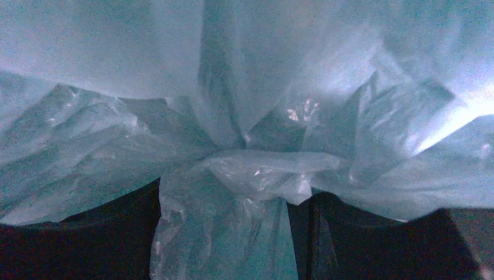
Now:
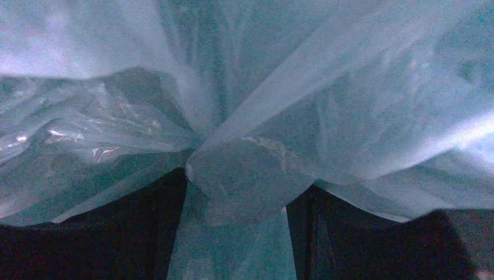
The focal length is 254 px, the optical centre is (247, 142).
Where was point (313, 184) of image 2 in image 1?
on the gripper
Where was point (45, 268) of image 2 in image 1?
on the gripper
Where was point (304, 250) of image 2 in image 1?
on the gripper
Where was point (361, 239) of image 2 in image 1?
on the gripper
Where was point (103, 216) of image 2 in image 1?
on the gripper
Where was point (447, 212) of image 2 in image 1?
on the gripper
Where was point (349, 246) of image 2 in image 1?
on the gripper
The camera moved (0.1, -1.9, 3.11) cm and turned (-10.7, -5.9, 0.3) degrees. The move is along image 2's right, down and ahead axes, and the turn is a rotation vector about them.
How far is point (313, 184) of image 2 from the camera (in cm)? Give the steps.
Same point in image 1: it moves with the camera, so can't triangulate
Depth ≈ 11.0 cm
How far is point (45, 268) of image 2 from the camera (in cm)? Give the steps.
Same point in image 1: it moves with the camera, so can't triangulate
Depth ≈ 4.8 cm
